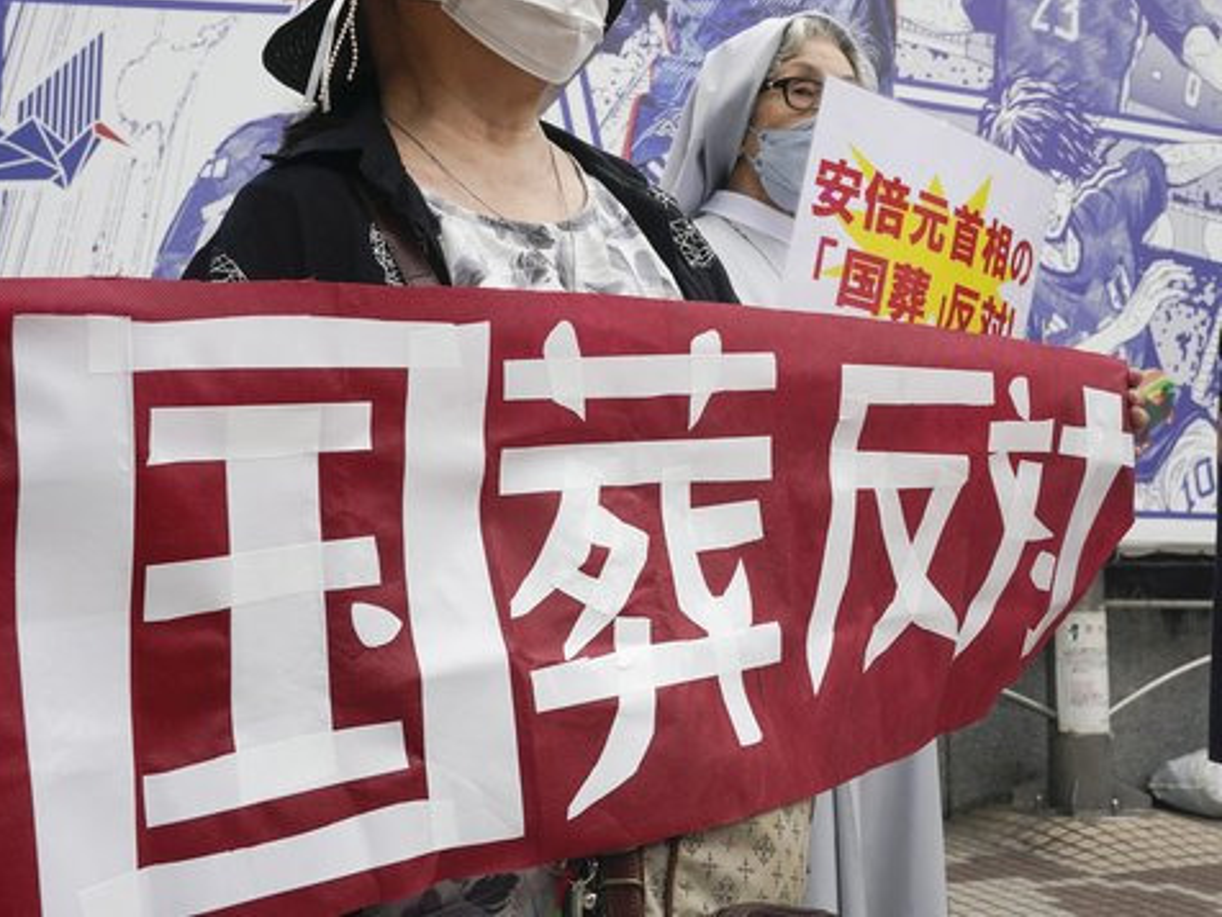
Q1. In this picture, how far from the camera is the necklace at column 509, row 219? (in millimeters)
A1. 1551 millimeters.

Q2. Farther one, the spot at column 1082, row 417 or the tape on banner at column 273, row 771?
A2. The spot at column 1082, row 417.

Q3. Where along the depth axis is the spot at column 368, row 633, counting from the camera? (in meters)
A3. 1.417 meters.

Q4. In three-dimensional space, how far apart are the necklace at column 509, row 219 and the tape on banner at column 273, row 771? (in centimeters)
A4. 43.5 centimeters.

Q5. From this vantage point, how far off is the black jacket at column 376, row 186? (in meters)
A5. 1.488 meters.

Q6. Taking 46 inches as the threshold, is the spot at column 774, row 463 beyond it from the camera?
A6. Yes.

